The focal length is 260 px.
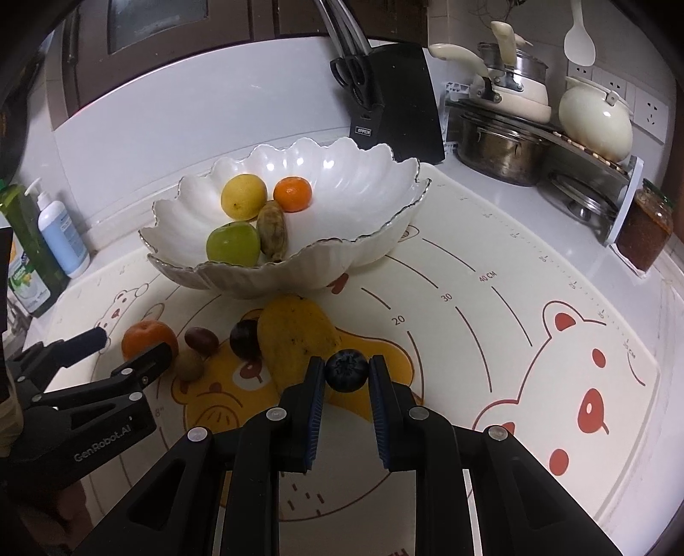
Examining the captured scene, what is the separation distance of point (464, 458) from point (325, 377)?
71mm

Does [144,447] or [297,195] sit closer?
[144,447]

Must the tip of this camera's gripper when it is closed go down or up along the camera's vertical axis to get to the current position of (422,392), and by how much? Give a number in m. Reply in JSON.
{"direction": "down", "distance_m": 0.026}

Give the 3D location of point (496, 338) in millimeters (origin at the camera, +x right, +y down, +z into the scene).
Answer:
(117, 34, 179)

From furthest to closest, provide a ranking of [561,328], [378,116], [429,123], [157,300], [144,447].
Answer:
[429,123] → [378,116] → [157,300] → [561,328] → [144,447]

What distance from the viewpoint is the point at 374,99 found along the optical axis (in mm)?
313

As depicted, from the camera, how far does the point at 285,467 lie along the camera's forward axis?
0.203ft

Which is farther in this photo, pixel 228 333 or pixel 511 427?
pixel 228 333

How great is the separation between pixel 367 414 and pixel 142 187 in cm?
45.6

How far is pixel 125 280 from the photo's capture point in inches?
9.67

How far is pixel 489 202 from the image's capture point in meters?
0.327

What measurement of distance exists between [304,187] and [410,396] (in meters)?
0.258

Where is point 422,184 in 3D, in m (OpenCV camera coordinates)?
(0.066, -0.095, 0.207)

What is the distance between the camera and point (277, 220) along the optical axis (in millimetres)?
239

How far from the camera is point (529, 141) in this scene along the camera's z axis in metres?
0.324

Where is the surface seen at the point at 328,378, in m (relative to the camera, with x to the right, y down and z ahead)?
(-0.008, 0.038, 0.115)

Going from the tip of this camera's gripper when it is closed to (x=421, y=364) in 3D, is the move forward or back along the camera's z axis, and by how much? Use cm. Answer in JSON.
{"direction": "forward", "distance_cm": 4.0}

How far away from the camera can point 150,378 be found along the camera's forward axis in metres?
0.117

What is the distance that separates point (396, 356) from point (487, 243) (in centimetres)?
17.9

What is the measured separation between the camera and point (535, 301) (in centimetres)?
20.1

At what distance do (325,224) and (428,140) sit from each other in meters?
0.274

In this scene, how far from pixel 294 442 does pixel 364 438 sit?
0.277 feet

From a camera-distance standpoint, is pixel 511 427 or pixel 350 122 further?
pixel 350 122

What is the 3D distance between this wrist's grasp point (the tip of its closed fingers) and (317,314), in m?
0.044

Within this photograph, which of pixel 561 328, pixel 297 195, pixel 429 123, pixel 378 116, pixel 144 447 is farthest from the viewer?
pixel 429 123

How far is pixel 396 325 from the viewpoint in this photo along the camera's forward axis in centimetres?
19.2

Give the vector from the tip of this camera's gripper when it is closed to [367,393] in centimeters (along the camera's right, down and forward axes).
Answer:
(1.3, 2.6, 2.8)
